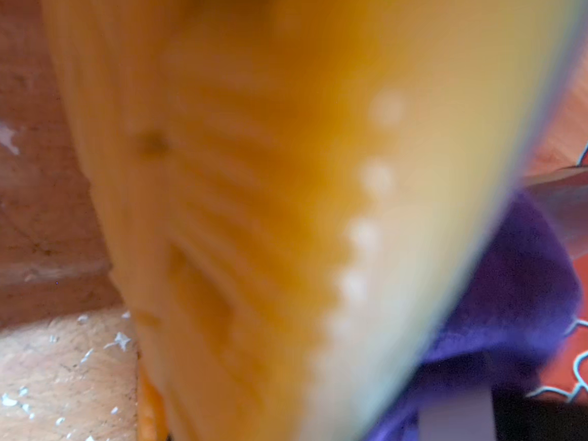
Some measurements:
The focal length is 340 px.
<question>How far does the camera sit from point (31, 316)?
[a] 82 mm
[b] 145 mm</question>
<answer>a</answer>
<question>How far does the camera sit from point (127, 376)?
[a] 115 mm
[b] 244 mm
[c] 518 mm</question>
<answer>a</answer>
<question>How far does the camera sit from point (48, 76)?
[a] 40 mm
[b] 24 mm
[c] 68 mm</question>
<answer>c</answer>
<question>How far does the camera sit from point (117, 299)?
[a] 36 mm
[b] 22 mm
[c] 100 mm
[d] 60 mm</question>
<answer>c</answer>
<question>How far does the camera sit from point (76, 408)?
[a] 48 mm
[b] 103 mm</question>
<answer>b</answer>
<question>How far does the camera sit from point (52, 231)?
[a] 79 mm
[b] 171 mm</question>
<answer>a</answer>
